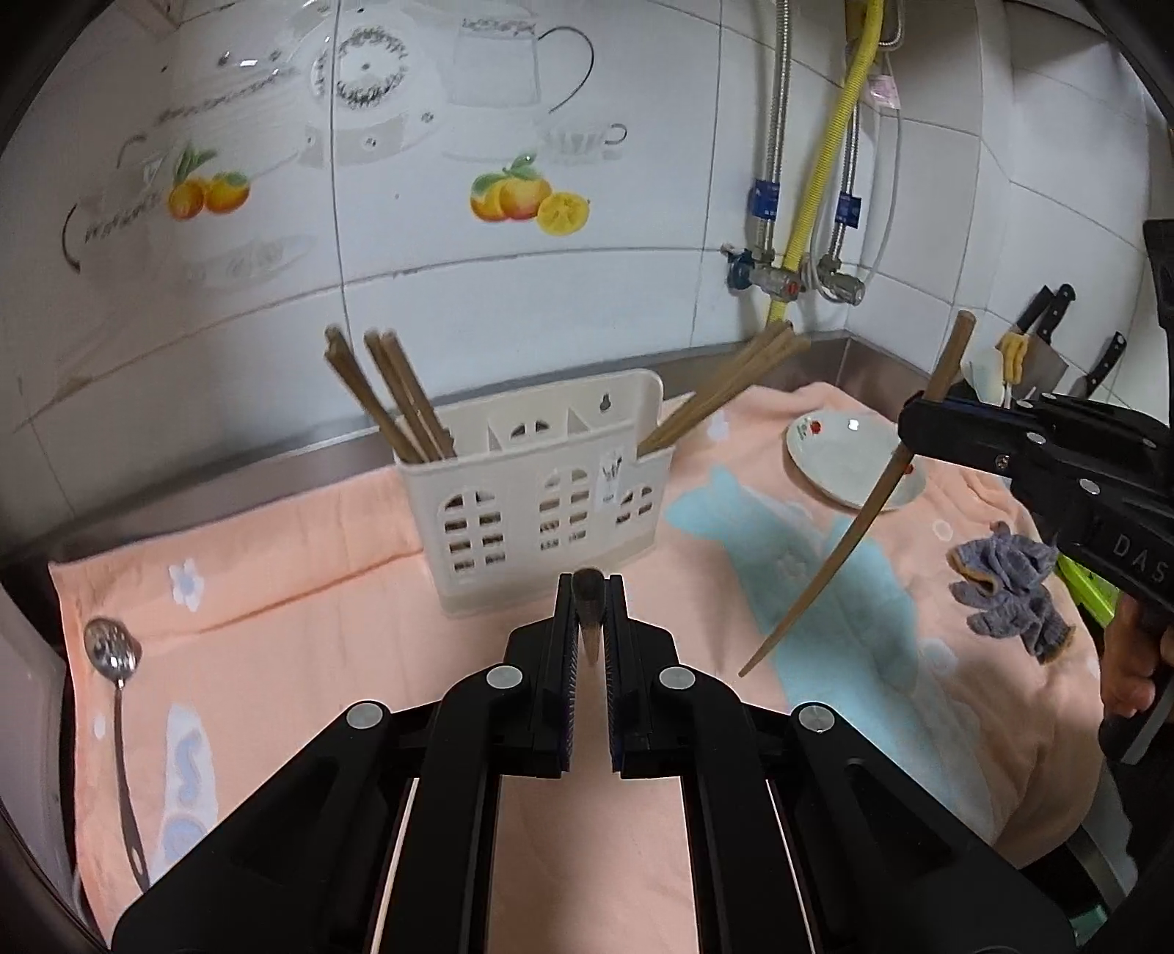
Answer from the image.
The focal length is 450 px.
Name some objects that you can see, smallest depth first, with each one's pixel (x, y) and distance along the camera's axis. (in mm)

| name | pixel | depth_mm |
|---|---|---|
| white plastic utensil holder | [542, 483] | 277 |
| white plate | [844, 454] | 504 |

